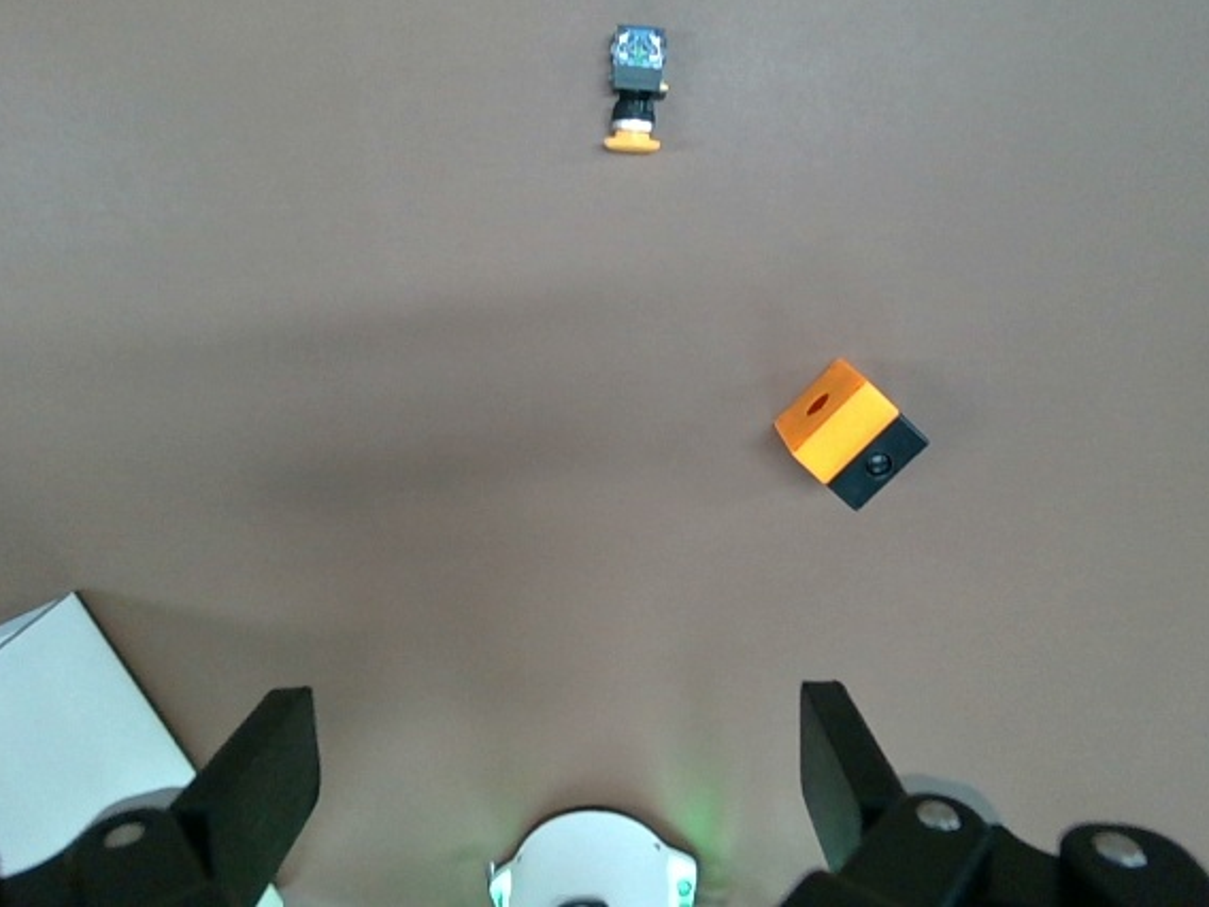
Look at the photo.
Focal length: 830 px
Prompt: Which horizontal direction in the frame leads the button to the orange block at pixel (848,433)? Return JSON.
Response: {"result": "right"}

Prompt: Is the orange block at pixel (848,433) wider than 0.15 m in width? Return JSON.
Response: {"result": false}

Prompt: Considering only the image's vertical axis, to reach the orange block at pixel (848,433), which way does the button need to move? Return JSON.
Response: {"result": "down"}

